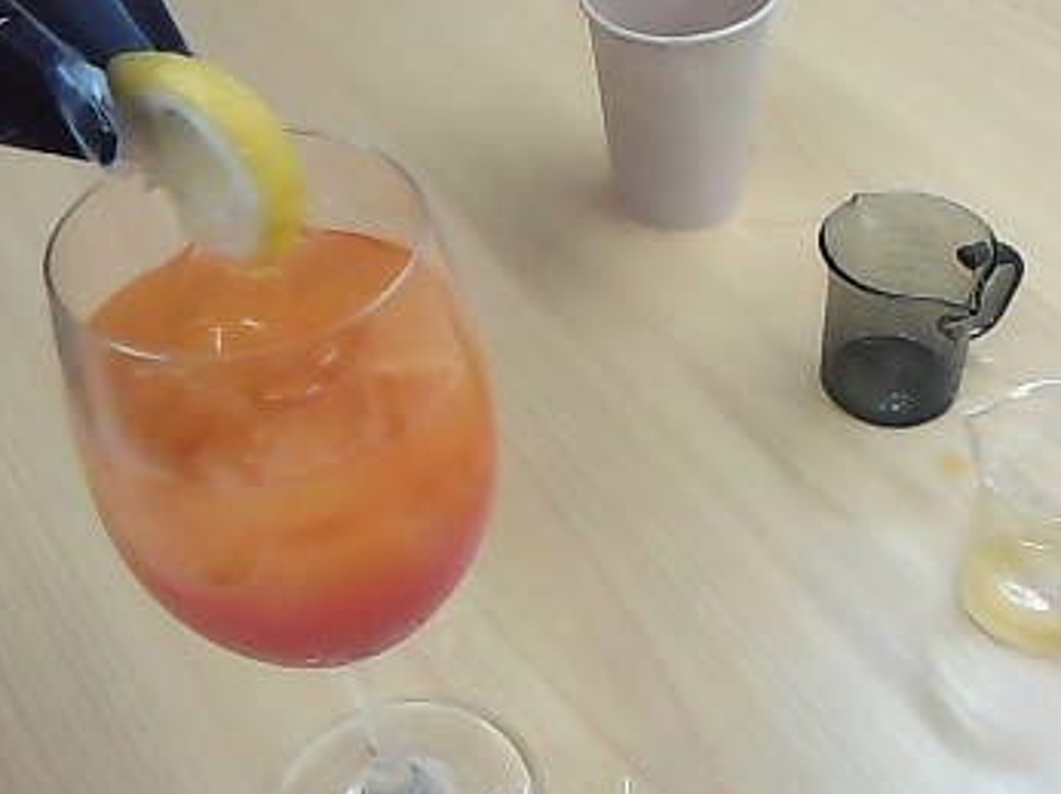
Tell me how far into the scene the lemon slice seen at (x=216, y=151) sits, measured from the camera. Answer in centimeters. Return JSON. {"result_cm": 24.7}
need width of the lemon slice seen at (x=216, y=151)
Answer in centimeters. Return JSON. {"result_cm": 2.4}
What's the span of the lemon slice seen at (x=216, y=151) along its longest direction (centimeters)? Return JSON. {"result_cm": 4.2}
